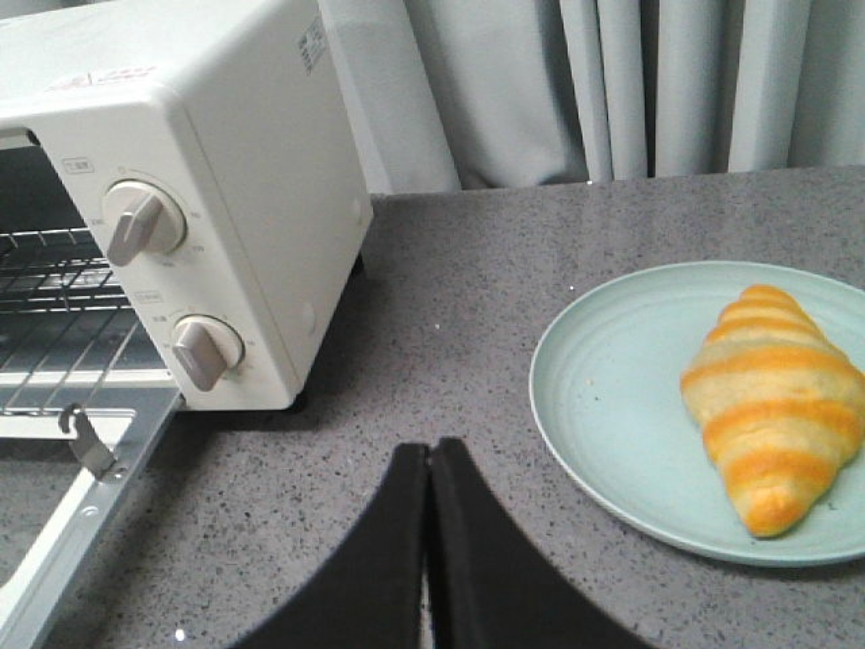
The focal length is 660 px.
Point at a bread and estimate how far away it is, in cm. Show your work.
Location: (772, 407)
Endpoints: (710, 462), (836, 346)
Size in the image = √((836 − 710)² + (462 − 346)²) = 171 px
Physical size ≈ 7.8 cm
Depth = focal length × physical size ÷ size in the image = 660 × 7.8 ÷ 171 = 30.1 cm
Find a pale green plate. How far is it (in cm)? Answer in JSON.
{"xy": [623, 392], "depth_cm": 36.4}
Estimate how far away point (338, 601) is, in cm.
6.8
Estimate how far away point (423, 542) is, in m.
0.084
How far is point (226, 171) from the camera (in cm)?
30.3
